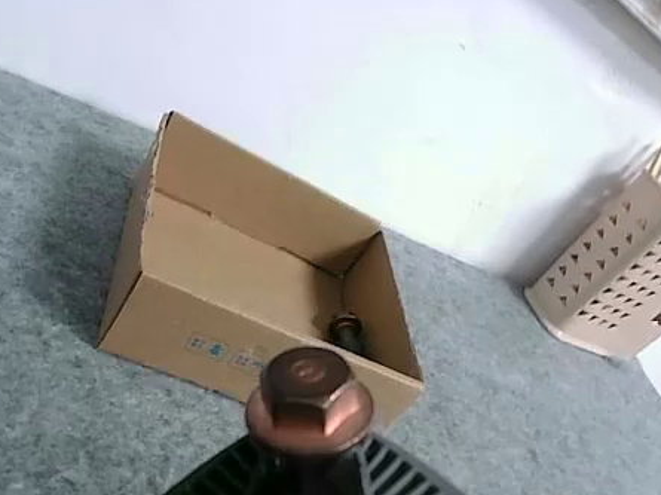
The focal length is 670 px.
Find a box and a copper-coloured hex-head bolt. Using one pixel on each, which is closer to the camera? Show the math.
Box: pixel (239, 259), depth ~ 41.5 cm
Copper-coloured hex-head bolt: pixel (309, 409), depth ~ 10.8 cm
Depths: 10.8 < 41.5
Answer: copper-coloured hex-head bolt
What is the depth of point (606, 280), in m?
0.622
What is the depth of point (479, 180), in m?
0.588
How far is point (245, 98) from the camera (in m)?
0.476
